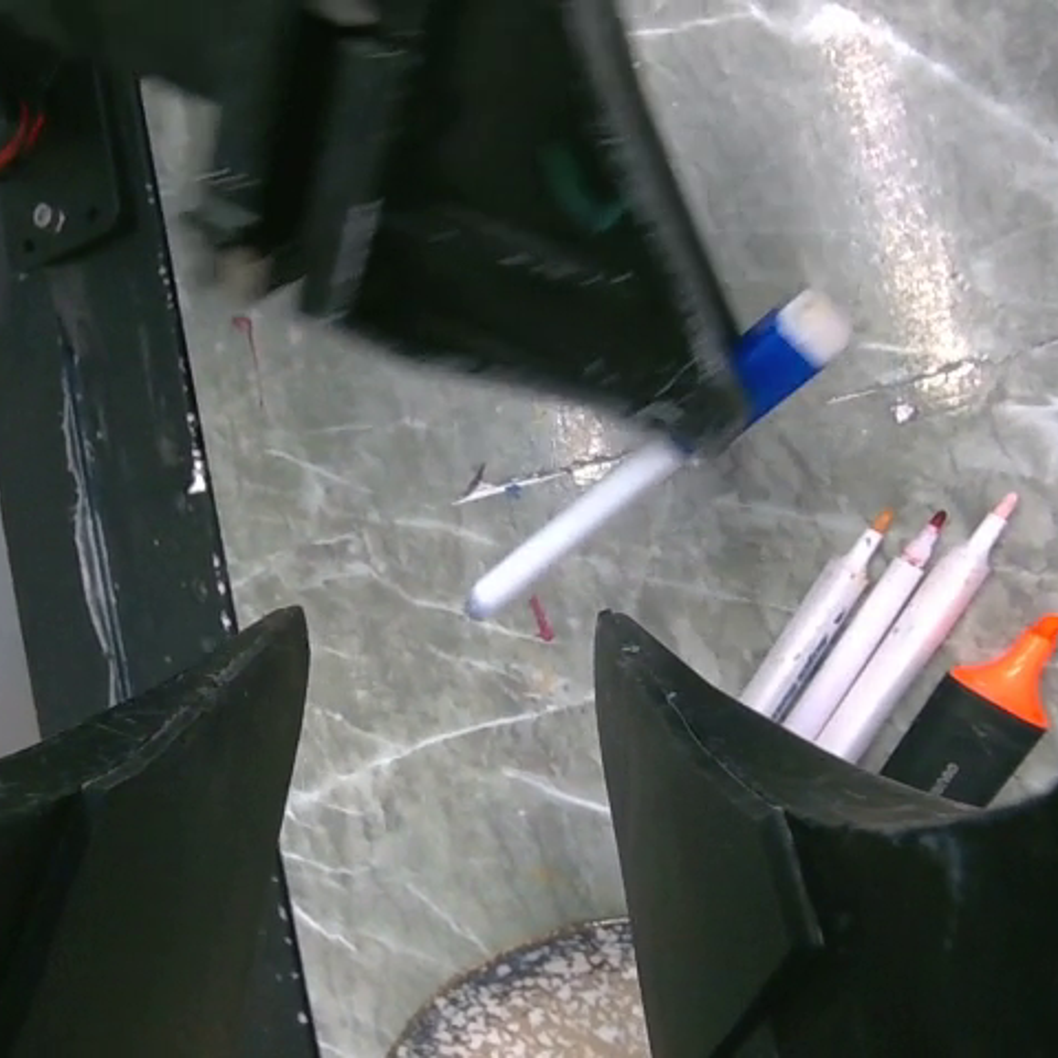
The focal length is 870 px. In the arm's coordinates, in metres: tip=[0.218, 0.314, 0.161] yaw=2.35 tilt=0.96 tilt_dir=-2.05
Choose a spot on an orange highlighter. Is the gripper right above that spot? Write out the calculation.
Orange highlighter: at (979, 717)
Going straight down, the gripper lands at: (648, 589)
Offset right in the picture ≈ 0.094 m
Offset up in the picture ≈ -0.032 m
Picture right, in the arm's axes = (cos(yaw), sin(yaw)) = (cos(2.35), sin(2.35)) = (-0.703, 0.711)
Picture up, in the arm's axes = (-sin(yaw), cos(yaw)) = (-0.711, -0.703)
Move = offset right × picture right + offset up × picture up = 0.094 × (-0.703, 0.711) + (-0.032) × (-0.711, -0.703) = (-0.043, 0.089) m
Goal = tip + move = (0.218, 0.314) + (-0.043, 0.089) = (0.175, 0.403) m
Distance to move = √((-0.043)² + 0.089²) = 0.099 m
Lined up (within 0.02 m)? 0.099 ≥ 0.02, so no
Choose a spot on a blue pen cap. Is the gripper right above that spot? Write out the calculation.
Blue pen cap: at (781, 353)
Going straight down, the gripper lands at: (648, 589)
Offset right in the picture ≈ 0.052 m
Offset up in the picture ≈ 0.050 m
Picture right, in the arm's axes = (cos(yaw), sin(yaw)) = (cos(2.35), sin(2.35)) = (-0.703, 0.711)
Picture up, in the arm's axes = (-sin(yaw), cos(yaw)) = (-0.711, -0.703)
Move = offset right × picture right + offset up × picture up = 0.052 × (-0.703, 0.711) + 0.050 × (-0.711, -0.703) = (-0.072, 0.002) m
Goal = tip + move = (0.218, 0.314) + (-0.072, 0.002) = (0.146, 0.316) m
Distance to move = √((-0.072)² + 0.002²) = 0.072 m
Lined up (within 0.02 m)? 0.072 ≥ 0.02, so no
